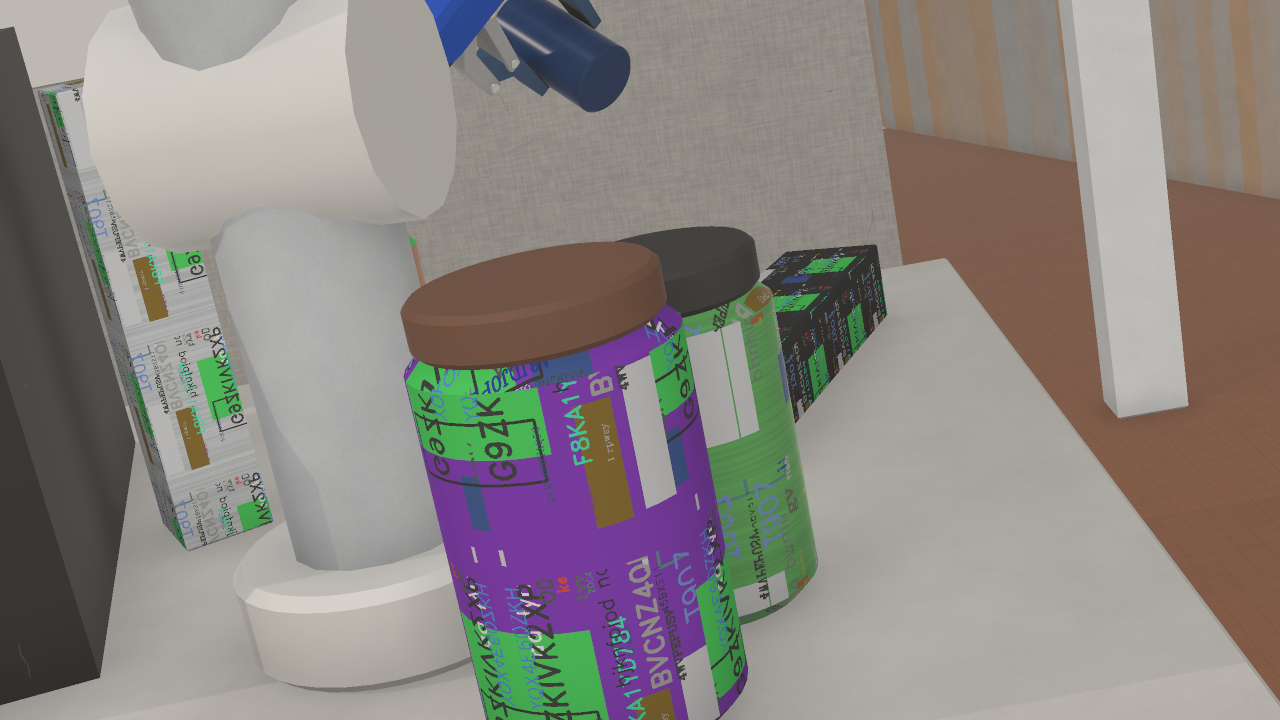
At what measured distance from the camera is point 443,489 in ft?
1.494

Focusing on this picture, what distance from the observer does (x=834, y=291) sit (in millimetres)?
764

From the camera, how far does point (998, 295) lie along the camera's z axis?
3.255 metres

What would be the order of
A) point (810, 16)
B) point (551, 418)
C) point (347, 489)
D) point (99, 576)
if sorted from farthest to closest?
point (810, 16) > point (99, 576) > point (347, 489) > point (551, 418)

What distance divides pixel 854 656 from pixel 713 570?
64 mm

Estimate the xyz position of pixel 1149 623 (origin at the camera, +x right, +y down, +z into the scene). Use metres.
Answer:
(0.150, 0.078, 0.488)

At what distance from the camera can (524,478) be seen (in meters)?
0.437

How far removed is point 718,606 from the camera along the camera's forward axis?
0.470 metres

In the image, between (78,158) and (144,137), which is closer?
(144,137)

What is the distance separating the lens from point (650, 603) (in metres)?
0.451

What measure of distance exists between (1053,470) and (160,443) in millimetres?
359

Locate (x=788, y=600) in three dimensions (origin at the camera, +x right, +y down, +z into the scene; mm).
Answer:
(48, 78, 541)

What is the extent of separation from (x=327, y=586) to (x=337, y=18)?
0.183 m

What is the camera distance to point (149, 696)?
570 millimetres

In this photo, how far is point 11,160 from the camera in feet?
2.282

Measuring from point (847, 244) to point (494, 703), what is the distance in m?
0.818

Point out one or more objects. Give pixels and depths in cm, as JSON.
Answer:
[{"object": "jar", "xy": [574, 487], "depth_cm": 43.7}]

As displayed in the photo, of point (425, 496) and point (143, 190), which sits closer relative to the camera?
point (143, 190)
